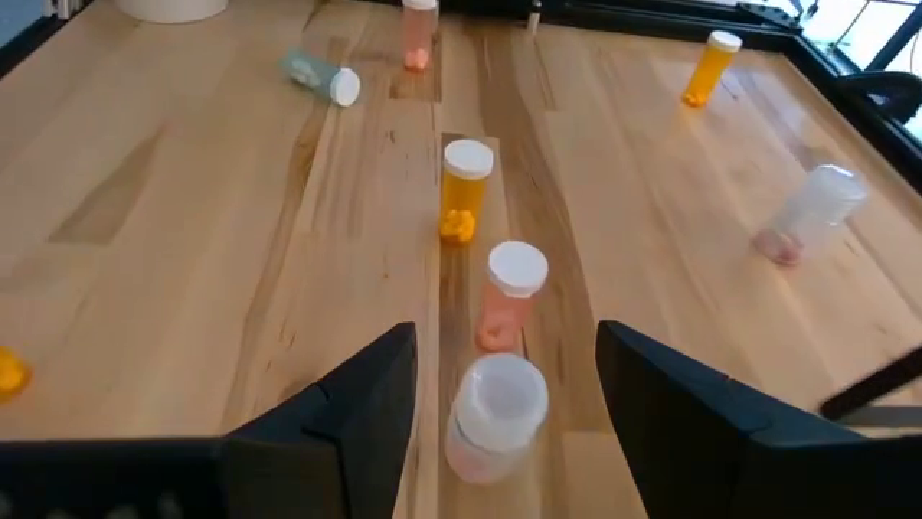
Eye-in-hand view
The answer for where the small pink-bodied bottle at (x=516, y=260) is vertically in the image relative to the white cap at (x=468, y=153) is down.
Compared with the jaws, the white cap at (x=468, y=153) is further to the left in the image.
